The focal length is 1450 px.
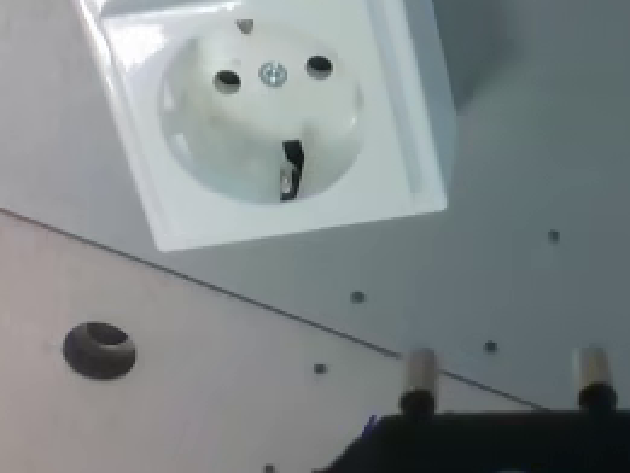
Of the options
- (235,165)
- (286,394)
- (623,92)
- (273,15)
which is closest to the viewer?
(273,15)

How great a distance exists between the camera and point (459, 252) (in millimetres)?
350

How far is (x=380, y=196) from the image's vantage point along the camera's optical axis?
288 millimetres

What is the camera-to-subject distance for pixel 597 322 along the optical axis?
0.357 meters

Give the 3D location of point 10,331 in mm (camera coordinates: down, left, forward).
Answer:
(23, 74, 374)

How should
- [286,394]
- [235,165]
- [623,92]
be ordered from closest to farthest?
[235,165], [623,92], [286,394]

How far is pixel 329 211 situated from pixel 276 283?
7.1cm

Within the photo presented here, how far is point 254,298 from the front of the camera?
1.187 feet

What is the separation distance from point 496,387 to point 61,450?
113 millimetres

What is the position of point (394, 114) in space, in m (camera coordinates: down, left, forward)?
(-0.024, -0.015, 0.280)

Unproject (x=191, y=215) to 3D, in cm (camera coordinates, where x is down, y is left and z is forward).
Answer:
(-0.4, 2.4, 29.7)

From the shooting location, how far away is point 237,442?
38.5cm

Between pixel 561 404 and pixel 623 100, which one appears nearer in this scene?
pixel 623 100

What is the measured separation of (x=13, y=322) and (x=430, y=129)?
135 millimetres

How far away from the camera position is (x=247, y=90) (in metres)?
0.299

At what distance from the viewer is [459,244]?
34.9cm

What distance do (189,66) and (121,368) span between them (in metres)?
0.112

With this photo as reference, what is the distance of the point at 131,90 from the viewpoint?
0.286 metres

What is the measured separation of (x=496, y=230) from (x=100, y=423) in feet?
0.379

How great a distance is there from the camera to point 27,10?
12.87 inches

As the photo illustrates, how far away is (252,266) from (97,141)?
47 millimetres

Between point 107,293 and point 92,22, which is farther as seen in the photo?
point 107,293

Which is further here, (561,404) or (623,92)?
(561,404)
